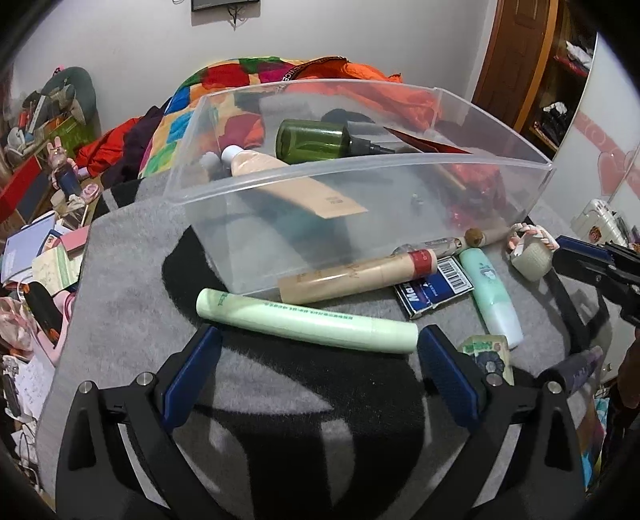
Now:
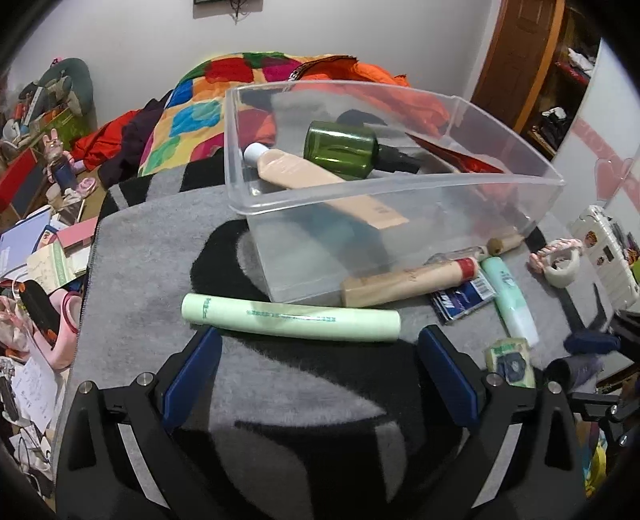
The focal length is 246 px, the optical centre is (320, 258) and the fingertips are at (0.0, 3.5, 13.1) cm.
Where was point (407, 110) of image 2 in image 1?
[398, 107]
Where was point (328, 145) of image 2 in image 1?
[300, 143]
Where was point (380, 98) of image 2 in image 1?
[369, 97]
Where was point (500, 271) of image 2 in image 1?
[478, 263]
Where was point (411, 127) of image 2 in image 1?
[401, 124]
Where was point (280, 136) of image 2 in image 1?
[267, 139]
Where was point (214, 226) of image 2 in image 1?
[187, 224]
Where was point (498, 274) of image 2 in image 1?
[476, 267]
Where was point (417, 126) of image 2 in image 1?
[407, 124]
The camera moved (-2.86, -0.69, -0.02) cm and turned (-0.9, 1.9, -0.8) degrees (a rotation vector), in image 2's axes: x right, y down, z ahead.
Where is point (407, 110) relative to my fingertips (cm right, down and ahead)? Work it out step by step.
Match in image 1: (398, 107)
Lens distortion: too large to triangulate
Depth: about 21.2 cm
Right of the camera: about 9.1 cm
Down from the camera: about -15.5 cm
From the fingertips = (right, down, depth) - fingertips = (9.1, -15.5, 21.2) - (0.0, 3.5, 13.1) = (9.1, -19.0, 8.1) cm
Would the fingertips close on that exact spot? no
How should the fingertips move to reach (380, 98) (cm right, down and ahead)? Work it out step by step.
Match in image 1: (369, 97)
Lens distortion: too large to triangulate
Depth: about 19.5 cm
Right of the camera: about 5.7 cm
Down from the camera: about -15.3 cm
From the fingertips = (right, down, depth) - fingertips = (5.7, -15.3, 19.5) - (0.0, 3.5, 13.1) = (5.7, -18.8, 6.4) cm
Would the fingertips close on that exact spot? no
